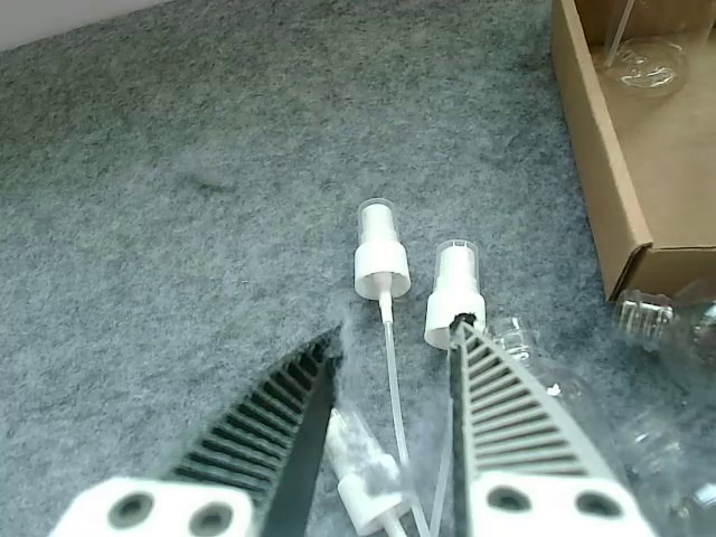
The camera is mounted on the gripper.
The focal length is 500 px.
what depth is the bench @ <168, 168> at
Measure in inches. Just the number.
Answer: 11.1
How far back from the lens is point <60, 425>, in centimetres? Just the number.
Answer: 21.8
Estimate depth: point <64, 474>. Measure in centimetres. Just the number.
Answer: 20.7
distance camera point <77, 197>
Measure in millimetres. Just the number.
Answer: 287
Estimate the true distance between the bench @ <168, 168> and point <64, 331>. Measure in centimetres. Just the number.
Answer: 10.1
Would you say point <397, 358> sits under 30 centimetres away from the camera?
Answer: Yes
